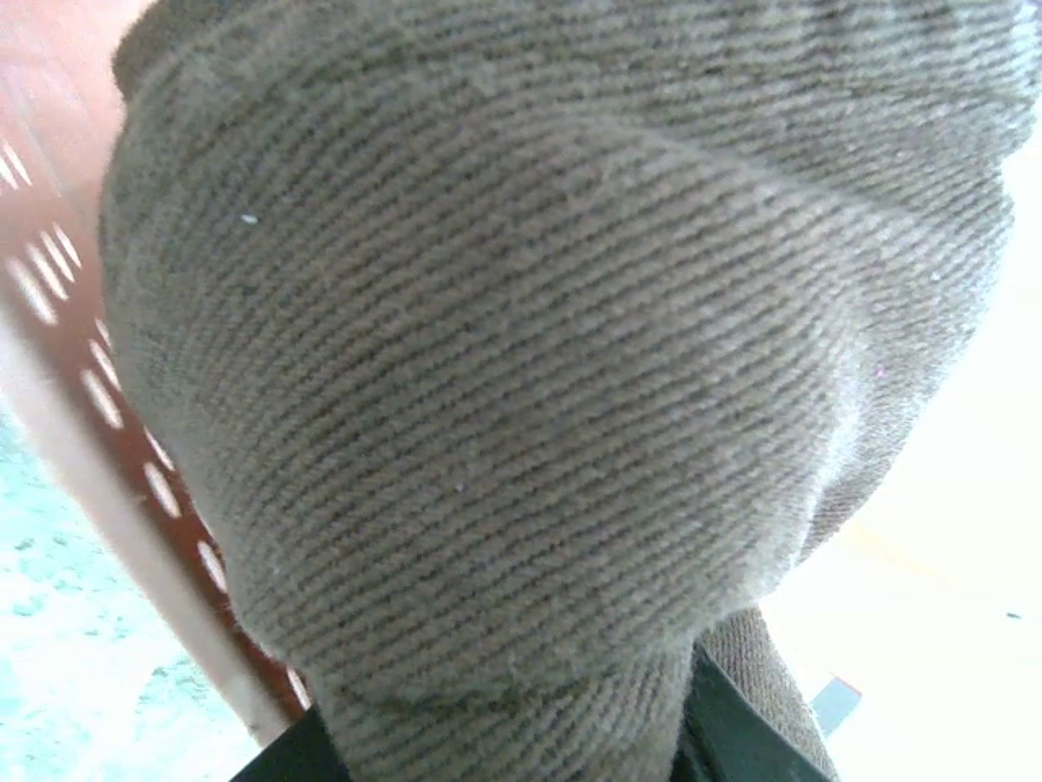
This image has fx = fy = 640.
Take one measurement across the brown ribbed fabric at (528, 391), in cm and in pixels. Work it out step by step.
Actual size ≈ 9.4 cm
Edge pixels: (127, 391), (933, 391)
Apparent size = 933 - 127 = 806 px
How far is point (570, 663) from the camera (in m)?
0.058
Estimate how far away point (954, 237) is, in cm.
6.6
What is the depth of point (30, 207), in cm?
12.3
